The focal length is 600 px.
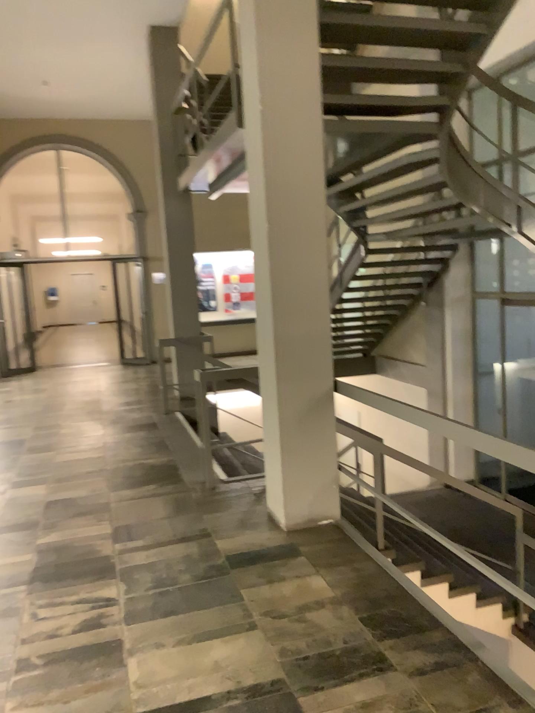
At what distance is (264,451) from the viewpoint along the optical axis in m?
3.73

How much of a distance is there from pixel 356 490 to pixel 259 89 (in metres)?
2.42

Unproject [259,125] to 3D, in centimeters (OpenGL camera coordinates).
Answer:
(-4, 127, -339)

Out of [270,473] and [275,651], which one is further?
[270,473]

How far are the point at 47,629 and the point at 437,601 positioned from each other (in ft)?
5.83

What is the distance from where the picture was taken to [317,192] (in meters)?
3.51

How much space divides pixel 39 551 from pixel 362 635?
2.05 metres

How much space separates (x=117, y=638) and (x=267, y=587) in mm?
763

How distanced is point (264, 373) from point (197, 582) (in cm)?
124

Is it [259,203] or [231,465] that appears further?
[231,465]

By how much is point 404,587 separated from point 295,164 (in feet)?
7.73

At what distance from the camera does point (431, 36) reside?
4211mm

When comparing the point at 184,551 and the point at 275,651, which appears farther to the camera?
the point at 184,551

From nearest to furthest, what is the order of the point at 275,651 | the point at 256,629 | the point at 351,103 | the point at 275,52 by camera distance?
1. the point at 275,651
2. the point at 256,629
3. the point at 275,52
4. the point at 351,103

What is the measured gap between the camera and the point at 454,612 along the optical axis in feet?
8.36

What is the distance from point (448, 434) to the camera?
245cm

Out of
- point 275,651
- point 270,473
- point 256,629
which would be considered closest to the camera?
point 275,651

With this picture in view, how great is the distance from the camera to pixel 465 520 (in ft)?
8.77

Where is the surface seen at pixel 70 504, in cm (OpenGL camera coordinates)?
(-142, -112, -429)

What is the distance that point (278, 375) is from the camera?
364 cm

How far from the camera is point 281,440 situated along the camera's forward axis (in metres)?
3.63

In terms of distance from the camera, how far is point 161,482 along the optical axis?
4.67 meters

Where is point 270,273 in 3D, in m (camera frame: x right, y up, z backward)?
(0.02, 0.45, -3.58)
